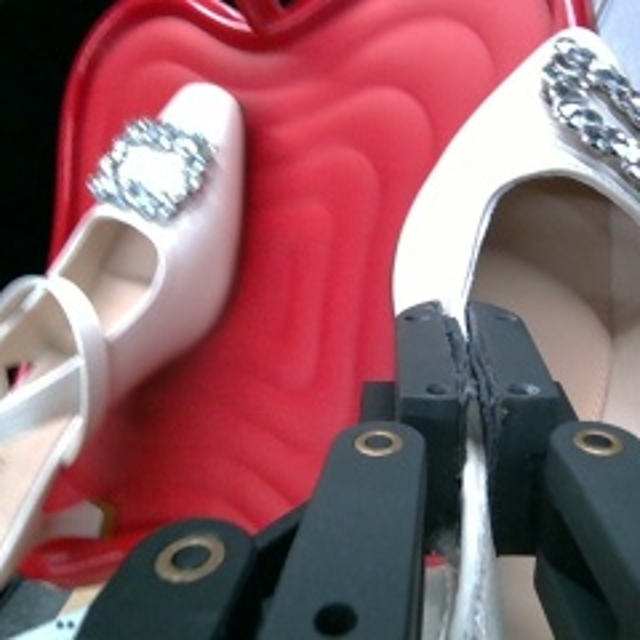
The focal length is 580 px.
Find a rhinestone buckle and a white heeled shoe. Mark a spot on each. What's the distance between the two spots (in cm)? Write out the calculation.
Rhinestone buckle: pixel (148, 180), depth ≈ 23.5 cm
White heeled shoe: pixel (84, 326), depth ≈ 20.8 cm
Gap in the image plane ≈ 6.0 cm
Depth gap = 23.5 − 20.8 = 2.7 cm
Straight-line distance = √(gap in the image plane² + depth gap²) = √(6.0² + 2.7²) = 6.6 cm
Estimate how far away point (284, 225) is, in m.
0.252
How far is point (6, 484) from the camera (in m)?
0.225
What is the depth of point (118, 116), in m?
0.308
